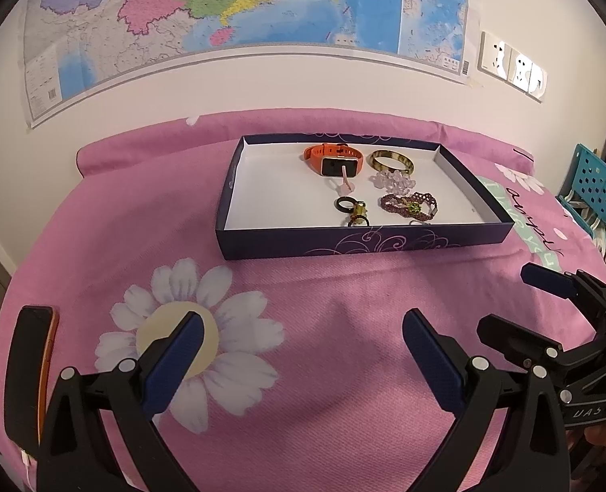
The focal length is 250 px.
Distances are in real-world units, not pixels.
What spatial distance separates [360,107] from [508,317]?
370 millimetres

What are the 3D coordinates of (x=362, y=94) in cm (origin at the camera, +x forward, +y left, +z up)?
(34.3, -9.9, 25.0)

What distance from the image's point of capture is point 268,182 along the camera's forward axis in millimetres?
265

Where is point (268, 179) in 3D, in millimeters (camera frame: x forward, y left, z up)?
(269, 39, 75)

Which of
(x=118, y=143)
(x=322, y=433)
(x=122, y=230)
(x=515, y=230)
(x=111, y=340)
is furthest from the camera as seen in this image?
(x=118, y=143)

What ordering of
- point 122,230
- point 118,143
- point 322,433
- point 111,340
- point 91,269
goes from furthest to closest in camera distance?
1. point 118,143
2. point 122,230
3. point 91,269
4. point 111,340
5. point 322,433

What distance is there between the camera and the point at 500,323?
93mm

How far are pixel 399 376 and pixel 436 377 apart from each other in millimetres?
67

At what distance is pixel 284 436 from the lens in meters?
0.105

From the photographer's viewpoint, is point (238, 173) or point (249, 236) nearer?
point (249, 236)

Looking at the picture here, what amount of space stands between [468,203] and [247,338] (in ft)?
0.973

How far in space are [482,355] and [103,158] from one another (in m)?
0.588

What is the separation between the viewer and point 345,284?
0.179m

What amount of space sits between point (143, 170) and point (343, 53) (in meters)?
0.348

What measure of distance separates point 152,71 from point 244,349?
1.390ft

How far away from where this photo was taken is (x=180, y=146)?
13.62 inches

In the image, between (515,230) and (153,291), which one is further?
(515,230)

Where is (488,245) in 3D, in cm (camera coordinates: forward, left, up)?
(21.3, -20.1, 0.0)

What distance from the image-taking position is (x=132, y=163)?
34.2 cm

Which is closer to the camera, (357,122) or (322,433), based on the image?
(322,433)

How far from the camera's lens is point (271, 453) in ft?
0.319

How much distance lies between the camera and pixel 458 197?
0.882 ft

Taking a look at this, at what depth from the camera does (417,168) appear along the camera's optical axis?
310 millimetres
